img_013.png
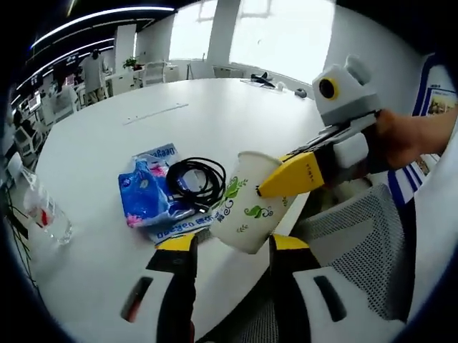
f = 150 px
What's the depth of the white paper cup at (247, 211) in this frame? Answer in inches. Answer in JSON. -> {"answer_in": 4.6}
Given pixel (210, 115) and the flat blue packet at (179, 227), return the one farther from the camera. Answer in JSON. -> {"answer": "pixel (210, 115)"}
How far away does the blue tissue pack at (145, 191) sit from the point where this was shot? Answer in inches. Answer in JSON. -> {"answer_in": 8.3}
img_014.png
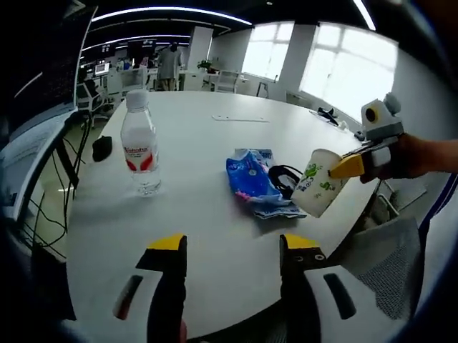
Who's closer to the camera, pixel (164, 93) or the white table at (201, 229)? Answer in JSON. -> {"answer": "white table at (201, 229)"}
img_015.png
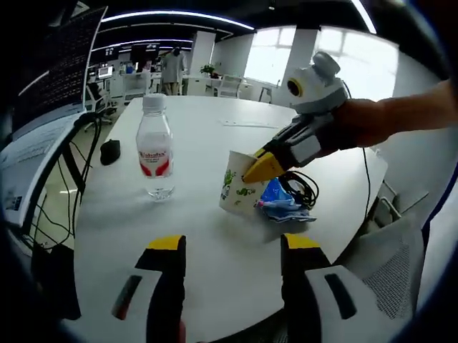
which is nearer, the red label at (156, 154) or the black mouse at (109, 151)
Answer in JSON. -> {"answer": "red label"}
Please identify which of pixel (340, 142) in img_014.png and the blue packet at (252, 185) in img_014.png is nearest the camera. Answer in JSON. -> {"answer": "blue packet at (252, 185) in img_014.png"}
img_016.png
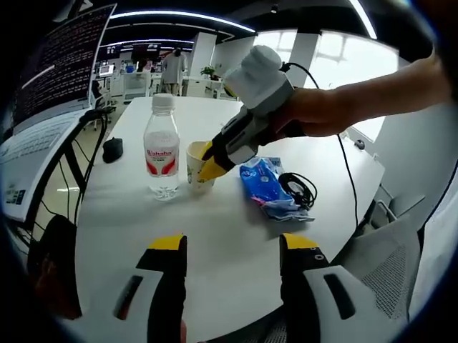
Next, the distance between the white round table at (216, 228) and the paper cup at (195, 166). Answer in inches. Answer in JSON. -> {"answer_in": 4.3}
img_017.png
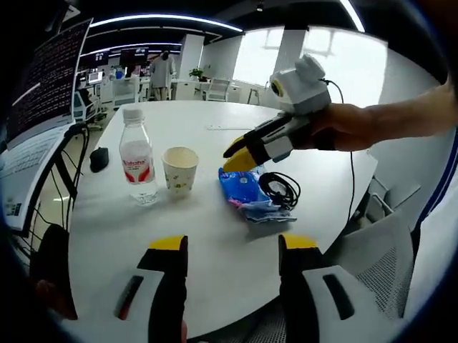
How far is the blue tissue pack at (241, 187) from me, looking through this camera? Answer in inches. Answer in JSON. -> {"answer_in": 12.3}
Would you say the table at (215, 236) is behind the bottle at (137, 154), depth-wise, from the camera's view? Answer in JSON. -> {"answer": true}
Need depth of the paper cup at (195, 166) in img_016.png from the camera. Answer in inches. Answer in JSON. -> {"answer_in": 9.5}
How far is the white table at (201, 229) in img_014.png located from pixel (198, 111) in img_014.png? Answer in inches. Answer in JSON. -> {"answer_in": 21.4}
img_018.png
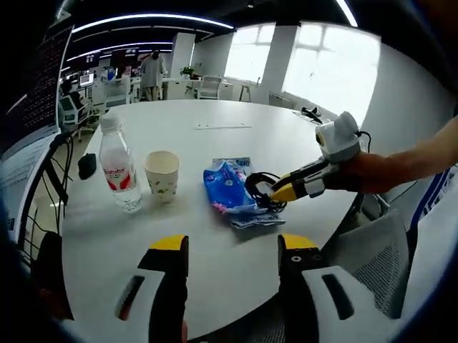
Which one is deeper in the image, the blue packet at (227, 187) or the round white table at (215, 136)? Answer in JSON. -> {"answer": "round white table"}
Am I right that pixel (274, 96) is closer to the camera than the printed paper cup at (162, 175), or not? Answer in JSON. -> {"answer": false}
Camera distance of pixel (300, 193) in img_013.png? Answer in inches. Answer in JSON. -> {"answer_in": 4.1}
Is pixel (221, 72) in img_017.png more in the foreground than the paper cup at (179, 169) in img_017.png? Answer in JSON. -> {"answer": false}
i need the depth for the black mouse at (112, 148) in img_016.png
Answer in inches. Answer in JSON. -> {"answer_in": 11.0}
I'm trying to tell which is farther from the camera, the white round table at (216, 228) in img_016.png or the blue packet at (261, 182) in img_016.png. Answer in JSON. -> {"answer": "blue packet"}
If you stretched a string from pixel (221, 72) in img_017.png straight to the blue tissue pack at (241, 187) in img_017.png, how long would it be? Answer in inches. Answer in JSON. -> {"answer_in": 223.4}
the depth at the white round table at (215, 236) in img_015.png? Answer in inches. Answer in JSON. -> {"answer_in": 8.5}
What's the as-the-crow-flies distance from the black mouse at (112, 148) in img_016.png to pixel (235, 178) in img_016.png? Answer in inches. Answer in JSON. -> {"answer_in": 12.5}
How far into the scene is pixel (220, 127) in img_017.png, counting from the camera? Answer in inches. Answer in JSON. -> {"answer_in": 25.5}
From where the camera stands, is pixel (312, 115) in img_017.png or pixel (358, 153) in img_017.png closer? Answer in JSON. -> {"answer": "pixel (312, 115) in img_017.png"}
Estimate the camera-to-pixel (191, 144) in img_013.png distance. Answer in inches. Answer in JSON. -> {"answer_in": 14.6}
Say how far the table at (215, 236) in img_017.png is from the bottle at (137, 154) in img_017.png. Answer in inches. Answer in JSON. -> {"answer_in": 6.9}
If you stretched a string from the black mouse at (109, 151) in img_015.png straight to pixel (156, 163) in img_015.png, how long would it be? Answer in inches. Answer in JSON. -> {"answer_in": 8.7}
